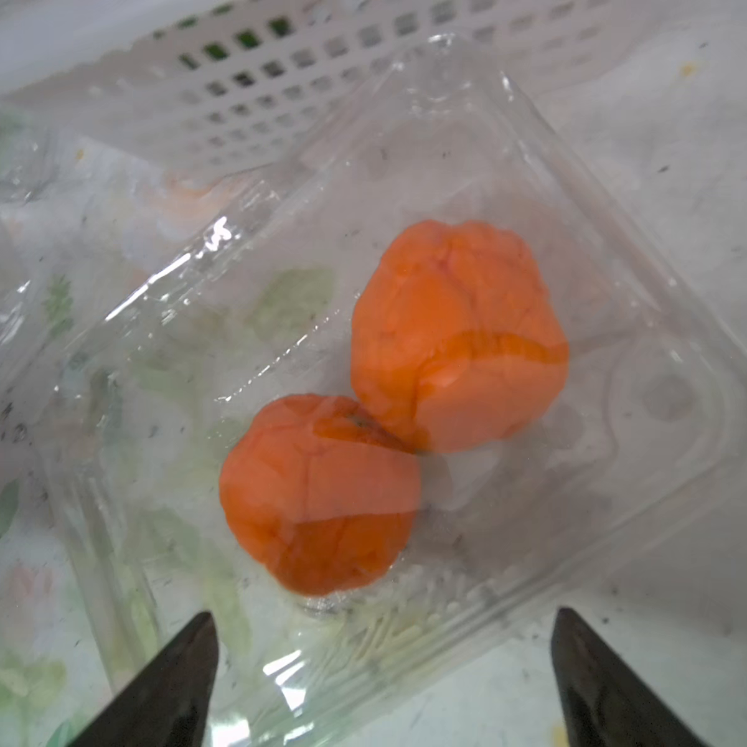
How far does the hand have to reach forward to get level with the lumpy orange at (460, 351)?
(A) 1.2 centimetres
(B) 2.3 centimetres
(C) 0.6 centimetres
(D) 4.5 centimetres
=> D
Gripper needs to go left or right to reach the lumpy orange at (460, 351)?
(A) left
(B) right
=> B
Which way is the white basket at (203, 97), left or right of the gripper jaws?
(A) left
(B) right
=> A
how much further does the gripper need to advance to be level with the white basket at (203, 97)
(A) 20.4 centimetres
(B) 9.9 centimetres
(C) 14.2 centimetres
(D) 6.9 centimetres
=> B
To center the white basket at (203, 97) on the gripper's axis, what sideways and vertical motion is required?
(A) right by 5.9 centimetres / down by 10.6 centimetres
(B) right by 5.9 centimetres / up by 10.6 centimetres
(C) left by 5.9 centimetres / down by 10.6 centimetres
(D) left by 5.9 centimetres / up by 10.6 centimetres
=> D
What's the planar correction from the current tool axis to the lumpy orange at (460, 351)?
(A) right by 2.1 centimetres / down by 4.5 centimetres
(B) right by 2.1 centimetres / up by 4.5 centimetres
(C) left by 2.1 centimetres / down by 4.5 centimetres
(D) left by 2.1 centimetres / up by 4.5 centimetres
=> B
